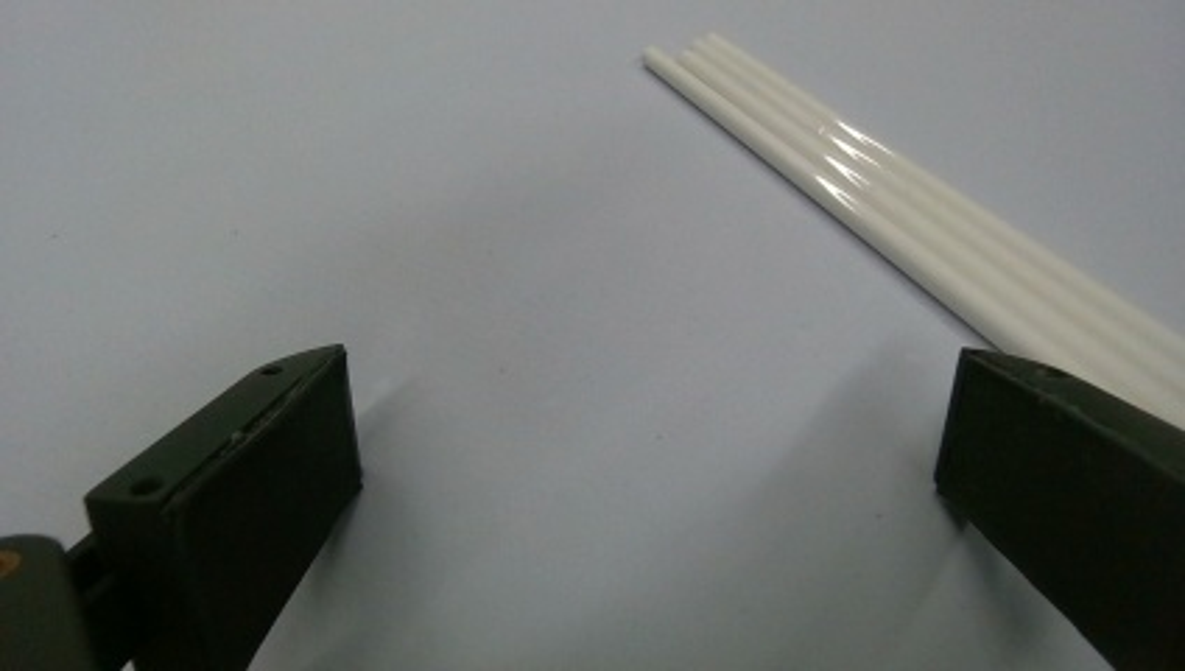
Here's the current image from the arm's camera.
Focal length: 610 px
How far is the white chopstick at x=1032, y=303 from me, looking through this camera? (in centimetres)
10.6

